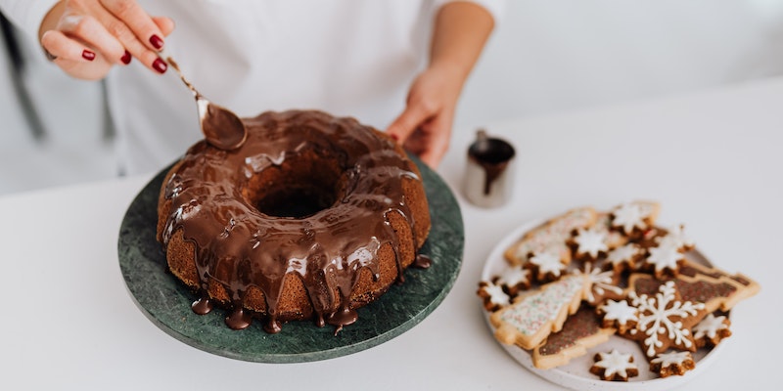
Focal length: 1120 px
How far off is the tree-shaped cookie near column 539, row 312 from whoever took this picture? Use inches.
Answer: 39.2 inches.
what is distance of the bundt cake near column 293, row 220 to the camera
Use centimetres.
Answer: 95.7 centimetres.
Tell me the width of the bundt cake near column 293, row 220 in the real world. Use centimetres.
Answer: 23.0 centimetres.
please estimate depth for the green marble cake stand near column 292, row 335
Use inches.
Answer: 36.3 inches.
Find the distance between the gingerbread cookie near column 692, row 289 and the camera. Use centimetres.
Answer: 103.6 centimetres.
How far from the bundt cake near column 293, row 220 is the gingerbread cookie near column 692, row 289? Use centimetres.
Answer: 37.6 centimetres.
